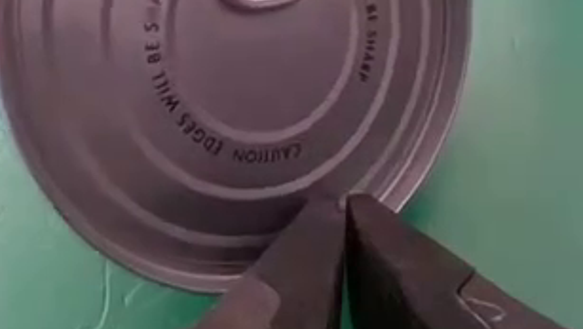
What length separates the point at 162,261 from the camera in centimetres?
10.5

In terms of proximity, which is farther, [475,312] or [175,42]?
[175,42]

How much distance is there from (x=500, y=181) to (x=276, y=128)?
0.055m

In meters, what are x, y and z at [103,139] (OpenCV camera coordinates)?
(-0.029, -0.004, 0.096)

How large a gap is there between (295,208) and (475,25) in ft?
0.260

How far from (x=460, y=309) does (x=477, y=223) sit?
65 millimetres

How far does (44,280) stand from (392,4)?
3.67 inches

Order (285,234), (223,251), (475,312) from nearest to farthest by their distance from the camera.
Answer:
(475,312), (285,234), (223,251)

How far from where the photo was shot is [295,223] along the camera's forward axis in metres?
0.092

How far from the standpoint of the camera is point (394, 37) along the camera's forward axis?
0.372 ft

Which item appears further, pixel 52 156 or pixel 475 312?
pixel 52 156

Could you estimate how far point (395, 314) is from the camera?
74 mm

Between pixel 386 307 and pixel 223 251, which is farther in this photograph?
pixel 223 251

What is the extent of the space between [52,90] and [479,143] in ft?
0.301

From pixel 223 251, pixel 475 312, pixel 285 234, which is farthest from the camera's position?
pixel 223 251

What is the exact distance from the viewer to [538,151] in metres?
0.136

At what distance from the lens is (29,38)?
0.088 m

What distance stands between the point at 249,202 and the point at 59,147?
0.033 meters

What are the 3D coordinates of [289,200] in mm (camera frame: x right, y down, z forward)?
(0, 6, 112)

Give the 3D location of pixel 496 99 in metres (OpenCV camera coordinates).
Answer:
(0.048, -0.015, 0.145)

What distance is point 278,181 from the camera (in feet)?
0.359

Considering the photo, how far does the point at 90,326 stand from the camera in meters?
0.128

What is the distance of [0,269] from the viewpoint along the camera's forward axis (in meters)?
0.138
